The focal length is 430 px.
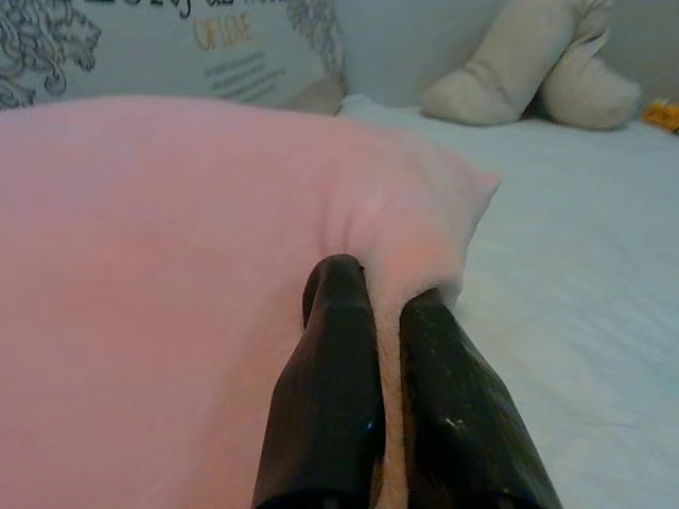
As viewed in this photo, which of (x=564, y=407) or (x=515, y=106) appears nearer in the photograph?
(x=564, y=407)

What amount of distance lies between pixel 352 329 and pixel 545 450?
0.917ft

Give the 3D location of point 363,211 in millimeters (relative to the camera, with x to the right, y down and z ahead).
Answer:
(6, -10, 113)

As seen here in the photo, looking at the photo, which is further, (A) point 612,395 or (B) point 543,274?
(B) point 543,274

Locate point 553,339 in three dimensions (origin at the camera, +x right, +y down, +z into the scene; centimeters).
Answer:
(18.5, 7.8, 37.6)

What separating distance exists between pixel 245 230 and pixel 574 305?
1.278ft

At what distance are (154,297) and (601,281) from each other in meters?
0.47

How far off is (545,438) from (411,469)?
27.9 centimetres

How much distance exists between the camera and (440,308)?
0.231 ft

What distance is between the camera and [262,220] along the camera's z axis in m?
0.13

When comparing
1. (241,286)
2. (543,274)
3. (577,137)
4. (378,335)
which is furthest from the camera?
(577,137)

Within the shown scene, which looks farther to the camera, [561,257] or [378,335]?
[561,257]

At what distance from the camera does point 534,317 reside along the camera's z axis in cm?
40.2

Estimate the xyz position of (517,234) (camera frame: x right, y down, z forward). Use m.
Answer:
(0.221, -0.020, 0.540)

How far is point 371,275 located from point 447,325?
0.070 ft

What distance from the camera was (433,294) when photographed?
0.245 feet

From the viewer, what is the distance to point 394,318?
0.07 meters

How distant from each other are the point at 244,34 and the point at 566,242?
57.6 cm

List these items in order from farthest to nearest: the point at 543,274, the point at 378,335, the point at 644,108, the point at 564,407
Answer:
the point at 644,108, the point at 543,274, the point at 564,407, the point at 378,335

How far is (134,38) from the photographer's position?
459mm

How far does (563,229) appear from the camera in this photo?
0.56m

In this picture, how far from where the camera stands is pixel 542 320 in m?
0.40

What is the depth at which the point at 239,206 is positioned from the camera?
0.447 feet
